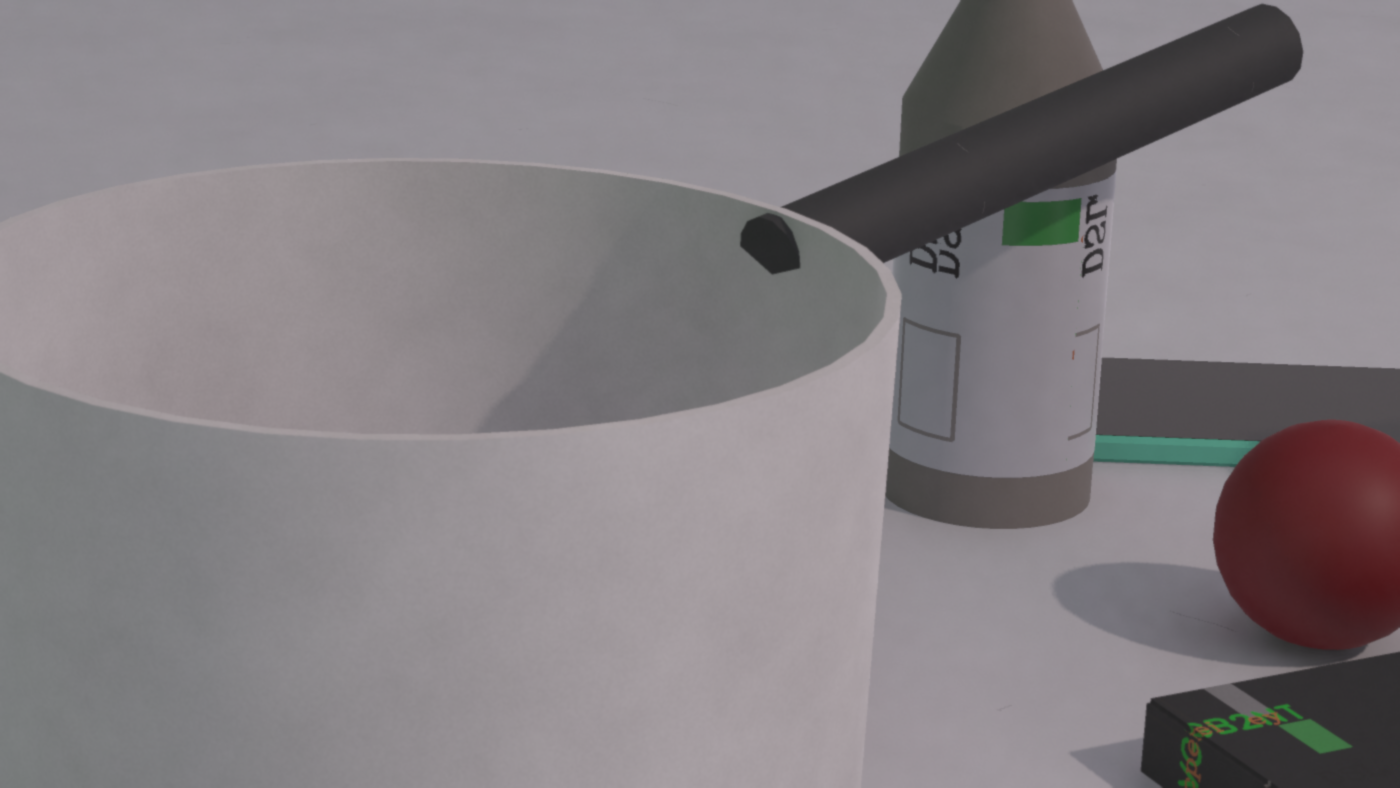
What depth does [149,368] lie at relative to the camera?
2.264 ft

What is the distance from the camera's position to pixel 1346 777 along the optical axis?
24.60 inches

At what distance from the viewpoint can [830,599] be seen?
58.4 centimetres

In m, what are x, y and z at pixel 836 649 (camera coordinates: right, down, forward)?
(0.027, 0.051, 0.593)

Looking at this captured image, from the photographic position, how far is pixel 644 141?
1.205 m

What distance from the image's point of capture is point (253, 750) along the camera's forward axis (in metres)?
0.544

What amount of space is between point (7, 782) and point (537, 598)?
125 mm

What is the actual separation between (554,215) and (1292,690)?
205 mm

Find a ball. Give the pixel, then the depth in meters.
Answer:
(1315,534), 0.703 meters

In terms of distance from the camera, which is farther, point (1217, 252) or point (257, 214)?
point (1217, 252)

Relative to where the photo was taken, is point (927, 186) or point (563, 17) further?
point (563, 17)

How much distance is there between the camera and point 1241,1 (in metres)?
1.527

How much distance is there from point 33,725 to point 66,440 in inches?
2.56

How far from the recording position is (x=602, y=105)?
1.263 metres

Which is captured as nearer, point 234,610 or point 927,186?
point 234,610

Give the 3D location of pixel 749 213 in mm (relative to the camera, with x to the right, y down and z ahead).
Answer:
(11, -42, 679)

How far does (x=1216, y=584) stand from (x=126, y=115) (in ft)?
1.983

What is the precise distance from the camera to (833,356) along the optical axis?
0.658m
